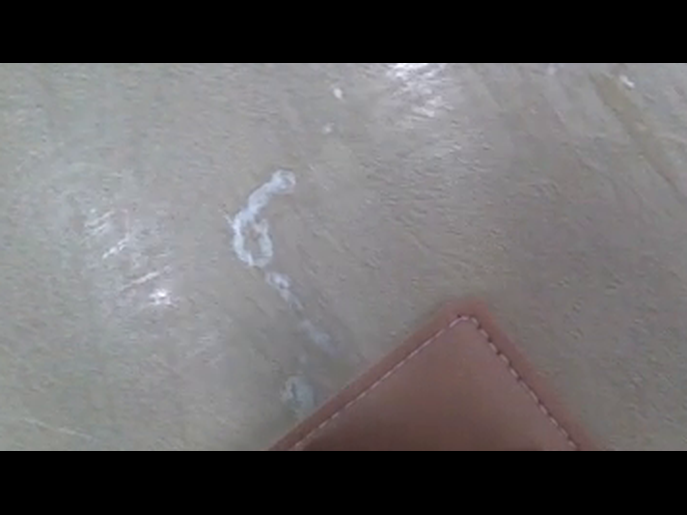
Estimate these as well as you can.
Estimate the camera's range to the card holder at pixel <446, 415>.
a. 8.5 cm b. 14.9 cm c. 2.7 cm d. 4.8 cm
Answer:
b
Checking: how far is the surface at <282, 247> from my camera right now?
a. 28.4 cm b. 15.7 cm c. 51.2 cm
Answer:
b
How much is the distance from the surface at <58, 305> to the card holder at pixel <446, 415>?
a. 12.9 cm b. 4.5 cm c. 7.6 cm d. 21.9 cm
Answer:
c
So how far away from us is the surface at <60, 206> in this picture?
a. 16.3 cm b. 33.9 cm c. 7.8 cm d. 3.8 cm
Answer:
a
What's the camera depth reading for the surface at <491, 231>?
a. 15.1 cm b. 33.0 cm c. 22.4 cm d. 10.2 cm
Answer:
a
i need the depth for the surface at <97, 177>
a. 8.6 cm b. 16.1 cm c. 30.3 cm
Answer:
b
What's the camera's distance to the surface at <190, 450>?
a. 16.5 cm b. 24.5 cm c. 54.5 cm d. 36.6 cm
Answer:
a
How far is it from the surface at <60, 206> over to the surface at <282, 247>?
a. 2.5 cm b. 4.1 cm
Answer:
b
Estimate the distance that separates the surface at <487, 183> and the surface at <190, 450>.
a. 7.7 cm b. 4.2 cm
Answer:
a
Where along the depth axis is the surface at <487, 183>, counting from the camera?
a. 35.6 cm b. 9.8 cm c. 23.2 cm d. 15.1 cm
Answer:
d
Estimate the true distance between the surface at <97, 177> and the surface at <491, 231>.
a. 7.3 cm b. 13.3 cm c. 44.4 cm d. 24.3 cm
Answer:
a
